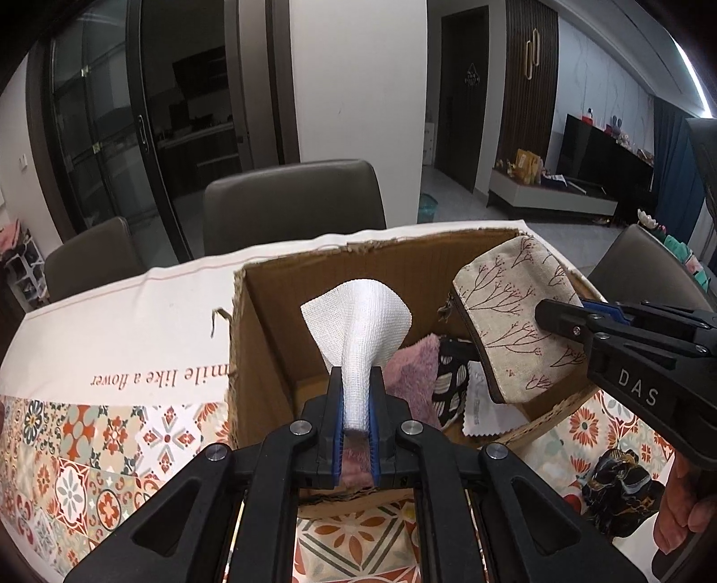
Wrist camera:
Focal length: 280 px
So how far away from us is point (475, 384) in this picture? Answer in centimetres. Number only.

21.9

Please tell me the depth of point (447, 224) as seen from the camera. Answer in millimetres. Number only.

508

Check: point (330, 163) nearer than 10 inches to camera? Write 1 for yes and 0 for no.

0

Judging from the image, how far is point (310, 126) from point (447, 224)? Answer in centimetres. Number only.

87.1

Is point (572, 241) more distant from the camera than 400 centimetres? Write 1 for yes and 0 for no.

0

